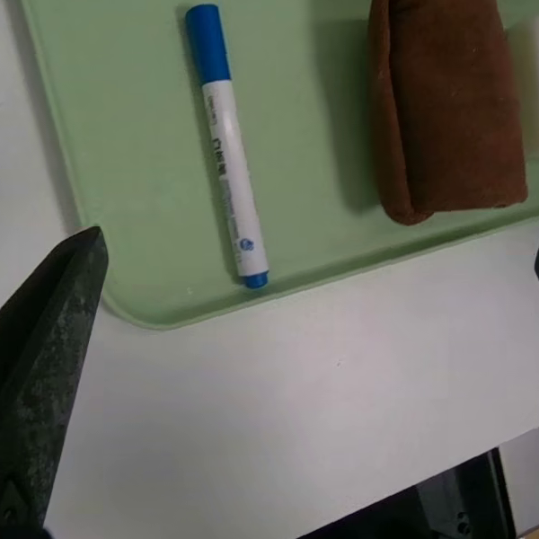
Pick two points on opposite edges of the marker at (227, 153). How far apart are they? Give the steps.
Physical span ≈ 14.5 cm
Endpoints: (199, 4), (254, 288)
Span in the image = √((254 − 199)² + (288 − 4)²) = 289 px
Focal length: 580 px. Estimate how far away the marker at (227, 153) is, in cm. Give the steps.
Distance = focal length × physical span / span in the image = 580 × 14.5 / 289 = 29.1 cm
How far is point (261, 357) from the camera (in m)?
0.322
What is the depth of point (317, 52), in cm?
32.5
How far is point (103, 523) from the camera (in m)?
0.295
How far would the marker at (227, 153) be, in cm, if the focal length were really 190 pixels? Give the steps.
Distance = focal length × physical span / span in the image = 190 × 14.5 / 289 = 9.5 cm
